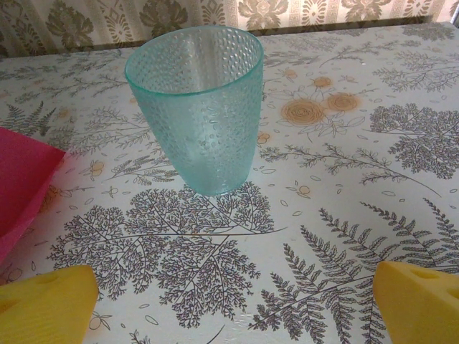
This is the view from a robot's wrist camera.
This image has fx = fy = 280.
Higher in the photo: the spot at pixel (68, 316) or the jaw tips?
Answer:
The jaw tips are higher in the photo.
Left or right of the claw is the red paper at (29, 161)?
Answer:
Left, that's it.
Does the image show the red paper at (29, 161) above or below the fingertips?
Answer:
The red paper at (29, 161) appears above the fingertips in the image.
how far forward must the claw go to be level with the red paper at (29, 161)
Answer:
Approximately 14 cm.
